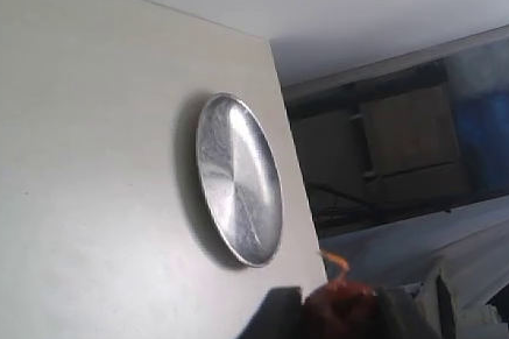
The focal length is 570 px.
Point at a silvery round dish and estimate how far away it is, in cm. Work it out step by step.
Location: (238, 172)
Opposite edges: (216, 95), (263, 264)
Size in the image = √((263 − 216)² + (264 − 95)²) = 175 px
True size ≈ 20.2 cm
Depth = focal length × true size / size in the image = 570 × 20.2 / 175 = 65.8 cm
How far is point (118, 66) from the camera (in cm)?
50.6
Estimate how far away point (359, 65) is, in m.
1.455
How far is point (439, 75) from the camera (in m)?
2.414
